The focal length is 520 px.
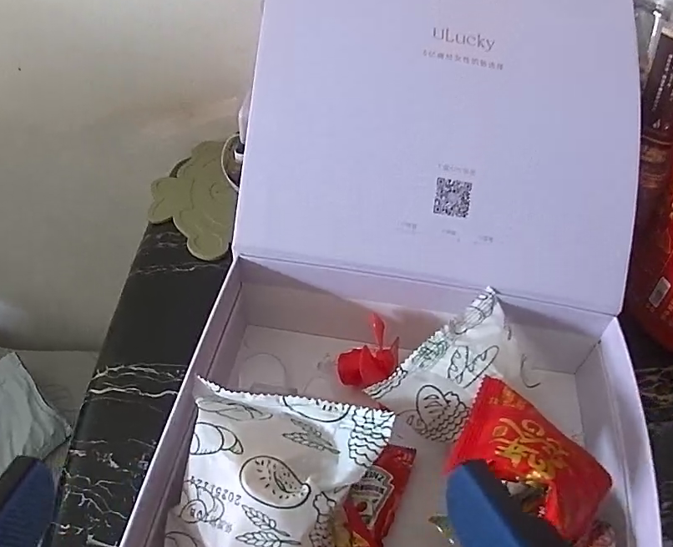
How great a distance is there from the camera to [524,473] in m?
0.177

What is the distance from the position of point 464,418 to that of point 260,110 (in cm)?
18.7

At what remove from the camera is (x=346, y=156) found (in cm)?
26.6

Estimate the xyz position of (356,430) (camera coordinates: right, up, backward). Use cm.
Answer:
(0.9, -6.1, -19.5)

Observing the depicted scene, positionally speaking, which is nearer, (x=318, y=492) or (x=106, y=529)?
(x=318, y=492)

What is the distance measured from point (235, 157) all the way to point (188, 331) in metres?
0.189

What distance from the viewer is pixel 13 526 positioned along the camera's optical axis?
74 millimetres

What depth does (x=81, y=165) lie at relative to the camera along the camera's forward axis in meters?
0.480

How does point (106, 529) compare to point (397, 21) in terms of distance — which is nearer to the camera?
point (106, 529)

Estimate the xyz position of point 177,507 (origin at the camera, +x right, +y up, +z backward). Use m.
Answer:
(-0.063, -0.095, -0.186)

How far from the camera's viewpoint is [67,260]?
0.565 m

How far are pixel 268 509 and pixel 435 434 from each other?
0.323ft

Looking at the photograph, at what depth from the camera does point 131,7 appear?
14.76 inches

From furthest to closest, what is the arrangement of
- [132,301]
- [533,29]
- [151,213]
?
[151,213] > [132,301] > [533,29]

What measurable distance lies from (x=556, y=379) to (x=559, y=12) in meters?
0.219

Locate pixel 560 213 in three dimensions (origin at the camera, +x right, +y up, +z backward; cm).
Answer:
(12.4, 3.4, -26.2)

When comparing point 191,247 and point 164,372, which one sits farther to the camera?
point 191,247

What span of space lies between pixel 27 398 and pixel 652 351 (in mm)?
623

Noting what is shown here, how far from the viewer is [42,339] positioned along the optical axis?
0.672 m

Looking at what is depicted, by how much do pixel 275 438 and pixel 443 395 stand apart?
0.077 metres

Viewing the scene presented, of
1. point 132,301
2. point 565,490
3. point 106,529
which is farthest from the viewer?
point 132,301

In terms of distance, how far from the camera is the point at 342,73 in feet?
0.863

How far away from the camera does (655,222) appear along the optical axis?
0.312 m
